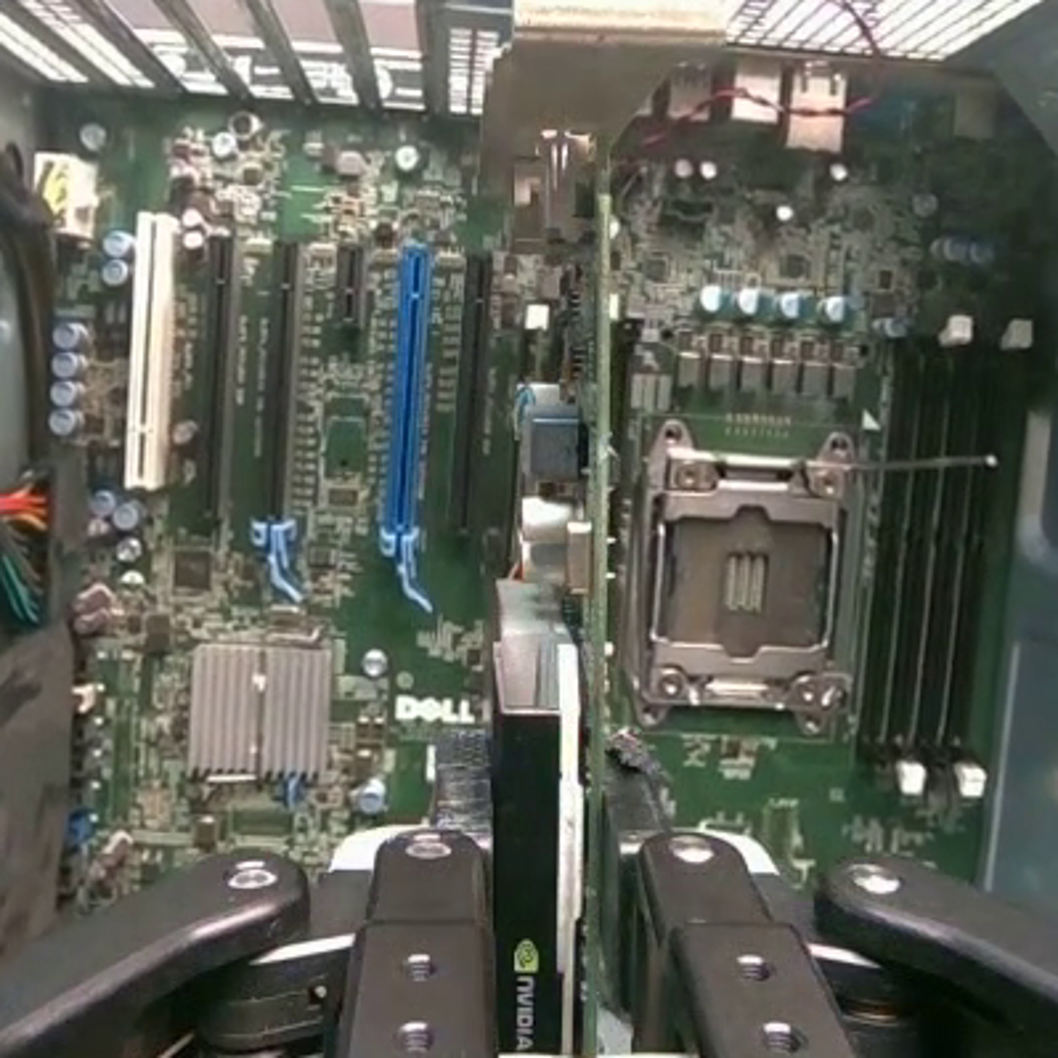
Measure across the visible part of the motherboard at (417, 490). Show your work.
Physical span ≈ 30.1 cm
Edges: (92, 502), (1004, 469)
Span in pixels = √((1004 − 92)² + (502 − 469)²) = 913 px
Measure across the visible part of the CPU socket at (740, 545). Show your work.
Physical span ≈ 8.4 cm
Edges: (734, 706), (744, 454)
Span in pixels = √((744 − 734)² + (706 − 454)²) = 252 px
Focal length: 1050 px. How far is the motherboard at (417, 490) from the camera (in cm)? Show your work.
Distance = focal length × physical span / span in pixels = 1050 × 30.1 / 913 = 34.6 cm
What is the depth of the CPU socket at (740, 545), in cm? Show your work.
Distance = focal length × physical span / span in pixels = 1050 × 8.4 / 252 = 35.0 cm
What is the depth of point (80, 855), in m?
0.35
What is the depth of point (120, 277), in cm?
32.8
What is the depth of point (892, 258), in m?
0.34
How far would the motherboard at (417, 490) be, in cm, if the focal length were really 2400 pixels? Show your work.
Distance = focal length × physical span / span in pixels = 2400 × 30.1 / 913 = 79.1 cm
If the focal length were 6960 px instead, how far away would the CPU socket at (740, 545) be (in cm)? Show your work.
Distance = focal length × physical span / span in pixels = 6960 × 8.4 / 252 = 232.0 cm
